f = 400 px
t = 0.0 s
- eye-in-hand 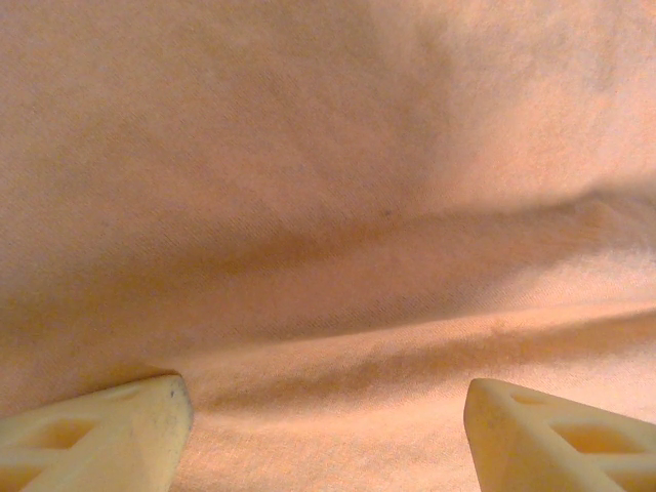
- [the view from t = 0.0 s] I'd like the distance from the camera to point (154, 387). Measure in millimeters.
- 83 millimetres.
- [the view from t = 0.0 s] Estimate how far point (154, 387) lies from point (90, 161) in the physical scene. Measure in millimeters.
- 47 millimetres.
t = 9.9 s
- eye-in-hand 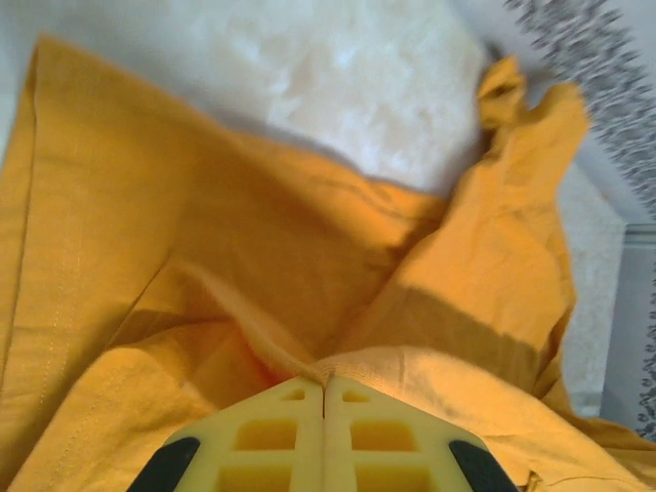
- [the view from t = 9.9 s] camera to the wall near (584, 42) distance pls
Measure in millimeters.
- 381 millimetres.
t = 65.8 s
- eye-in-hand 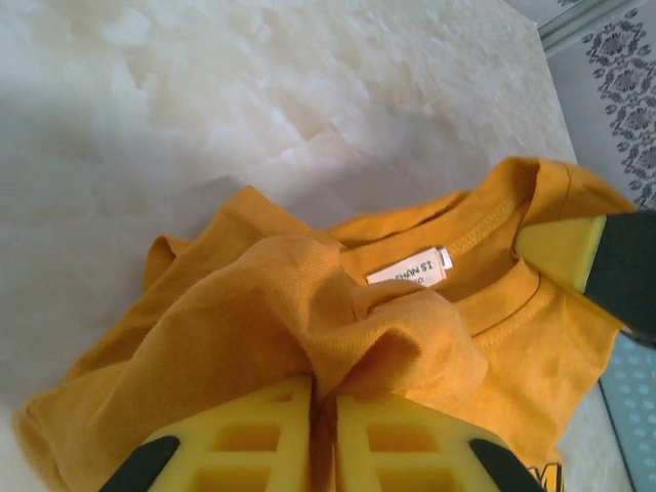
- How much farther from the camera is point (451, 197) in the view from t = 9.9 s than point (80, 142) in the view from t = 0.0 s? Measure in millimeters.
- 300 millimetres.
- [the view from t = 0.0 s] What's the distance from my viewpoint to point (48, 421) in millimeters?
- 71 millimetres.
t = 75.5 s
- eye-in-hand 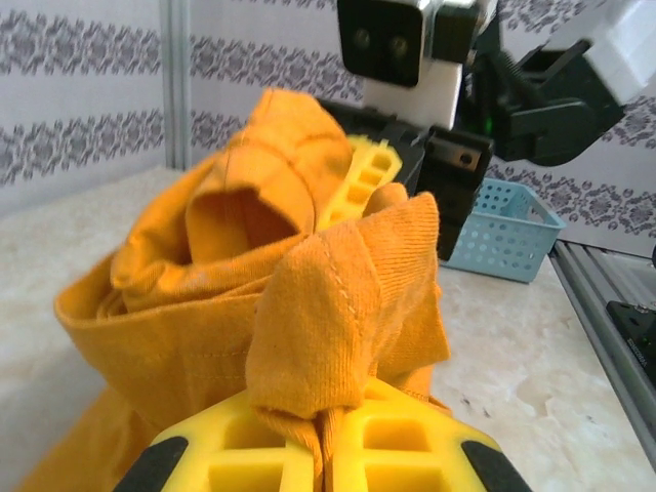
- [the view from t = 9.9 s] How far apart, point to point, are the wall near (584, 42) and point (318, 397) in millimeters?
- 454 millimetres.
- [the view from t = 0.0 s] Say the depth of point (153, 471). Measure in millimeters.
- 80 millimetres.
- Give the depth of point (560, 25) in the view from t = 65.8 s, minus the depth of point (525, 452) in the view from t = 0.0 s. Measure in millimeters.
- 547 millimetres.
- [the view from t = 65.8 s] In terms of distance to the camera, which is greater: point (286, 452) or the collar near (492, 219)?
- The collar near (492, 219).
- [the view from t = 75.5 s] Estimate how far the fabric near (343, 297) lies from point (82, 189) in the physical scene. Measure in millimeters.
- 692 millimetres.
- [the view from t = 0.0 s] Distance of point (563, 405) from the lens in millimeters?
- 76 millimetres.
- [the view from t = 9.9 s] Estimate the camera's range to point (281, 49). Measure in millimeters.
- 254 millimetres.
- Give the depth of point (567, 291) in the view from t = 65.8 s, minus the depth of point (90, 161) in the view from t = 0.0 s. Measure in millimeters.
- 109 millimetres.
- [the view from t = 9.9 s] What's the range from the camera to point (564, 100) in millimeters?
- 398 millimetres.
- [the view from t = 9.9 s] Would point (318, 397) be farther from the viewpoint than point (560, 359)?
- Nope.
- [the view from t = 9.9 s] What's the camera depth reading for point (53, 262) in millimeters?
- 178 millimetres.
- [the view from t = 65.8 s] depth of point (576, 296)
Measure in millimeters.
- 182 millimetres.
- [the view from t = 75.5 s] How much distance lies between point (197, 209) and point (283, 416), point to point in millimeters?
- 71 millimetres.
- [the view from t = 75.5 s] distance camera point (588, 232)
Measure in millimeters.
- 662 millimetres.
